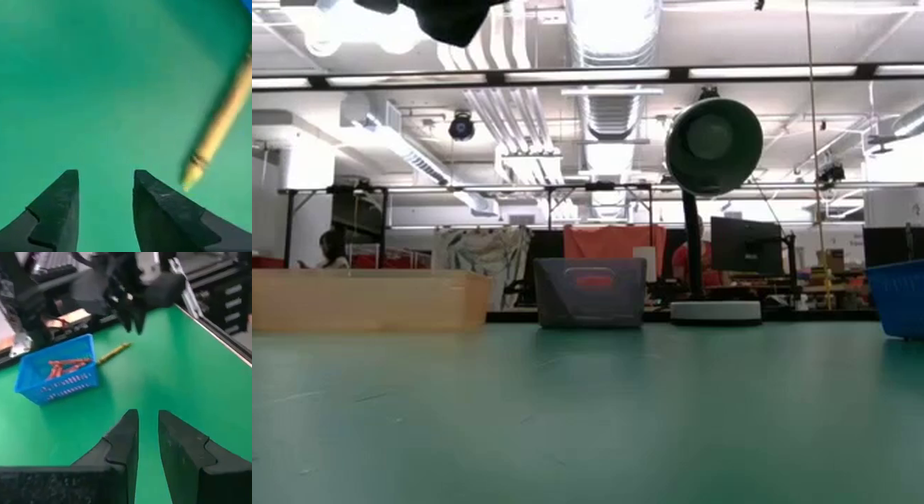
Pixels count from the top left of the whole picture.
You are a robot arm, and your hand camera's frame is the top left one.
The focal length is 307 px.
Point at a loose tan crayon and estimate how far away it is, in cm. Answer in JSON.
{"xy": [226, 109], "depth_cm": 16.5}
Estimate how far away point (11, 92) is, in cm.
16.6
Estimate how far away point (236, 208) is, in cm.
19.5
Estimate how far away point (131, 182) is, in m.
0.187
